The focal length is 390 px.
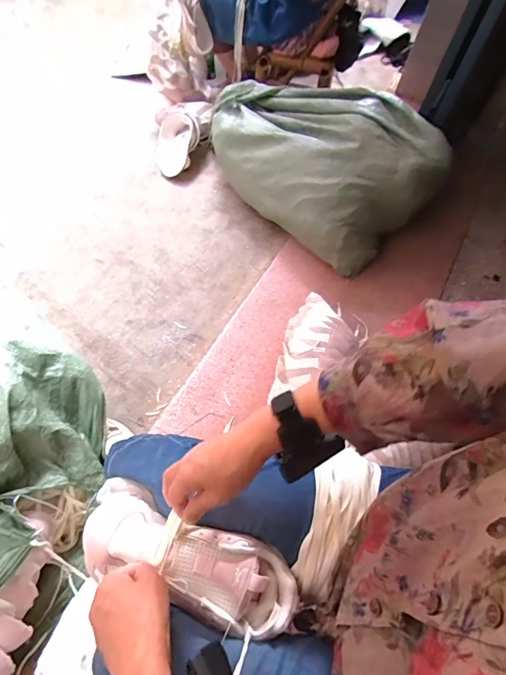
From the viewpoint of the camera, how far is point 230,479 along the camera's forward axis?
358mm

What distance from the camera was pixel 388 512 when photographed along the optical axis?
0.360 m

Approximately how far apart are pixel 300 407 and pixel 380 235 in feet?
3.281

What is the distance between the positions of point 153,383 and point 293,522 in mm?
653

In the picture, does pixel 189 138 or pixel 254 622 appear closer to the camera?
pixel 254 622

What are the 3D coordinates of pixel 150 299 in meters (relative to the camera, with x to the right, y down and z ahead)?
(-0.301, -0.111, 1.150)

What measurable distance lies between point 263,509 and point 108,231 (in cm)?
114.2

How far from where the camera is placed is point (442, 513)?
283 mm

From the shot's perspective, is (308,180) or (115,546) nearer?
(115,546)

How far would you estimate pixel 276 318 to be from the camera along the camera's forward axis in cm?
112.4

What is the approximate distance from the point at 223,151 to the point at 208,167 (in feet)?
0.836

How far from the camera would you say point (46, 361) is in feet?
2.564

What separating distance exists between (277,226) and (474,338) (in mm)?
1093

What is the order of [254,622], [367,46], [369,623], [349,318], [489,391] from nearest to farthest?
1. [489,391]
2. [369,623]
3. [254,622]
4. [349,318]
5. [367,46]

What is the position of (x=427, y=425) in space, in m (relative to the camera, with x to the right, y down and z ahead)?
(0.146, 0.074, 0.327)

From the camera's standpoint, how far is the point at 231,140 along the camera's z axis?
48.77 inches

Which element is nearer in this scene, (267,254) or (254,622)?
(254,622)

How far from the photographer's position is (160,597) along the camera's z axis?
1.115 ft

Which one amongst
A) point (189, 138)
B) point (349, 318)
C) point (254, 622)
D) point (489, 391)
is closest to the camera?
point (489, 391)

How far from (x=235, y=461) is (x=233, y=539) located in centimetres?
13.2

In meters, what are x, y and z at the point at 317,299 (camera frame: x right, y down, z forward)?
(0.170, -0.102, 1.034)

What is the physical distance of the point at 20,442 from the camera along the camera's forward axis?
689 millimetres

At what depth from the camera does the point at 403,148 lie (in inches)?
41.09
